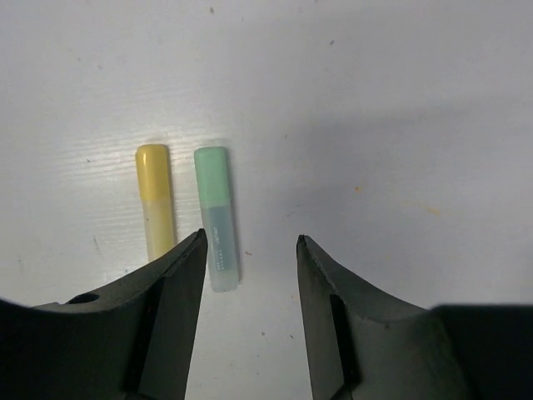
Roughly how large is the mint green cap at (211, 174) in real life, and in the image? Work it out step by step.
True size ≈ 4.7 cm
Edge pixels: (209, 146), (215, 206)
Apparent size = √((215 - 209)² + (206 - 146)²) = 60 px
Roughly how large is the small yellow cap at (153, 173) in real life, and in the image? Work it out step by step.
True size ≈ 4.2 cm
Edge pixels: (150, 144), (156, 199)
Apparent size = √((156 - 150)² + (199 - 144)²) = 55 px
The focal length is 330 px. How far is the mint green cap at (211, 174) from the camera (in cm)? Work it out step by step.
Distance = focal length × true size / apparent size = 330 × 4.7 / 60 = 25.9 cm
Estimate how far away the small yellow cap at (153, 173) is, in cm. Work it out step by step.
Distance = focal length × true size / apparent size = 330 × 4.2 / 55 = 25.2 cm
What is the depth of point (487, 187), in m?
0.280
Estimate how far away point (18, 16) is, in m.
0.237
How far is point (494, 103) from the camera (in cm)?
26.9
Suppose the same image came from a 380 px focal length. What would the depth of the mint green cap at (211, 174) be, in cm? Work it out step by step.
Distance = focal length × true size / apparent size = 380 × 4.7 / 60 = 29.8 cm
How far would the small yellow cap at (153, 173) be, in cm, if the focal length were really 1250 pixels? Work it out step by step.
Distance = focal length × true size / apparent size = 1250 × 4.2 / 55 = 95.5 cm
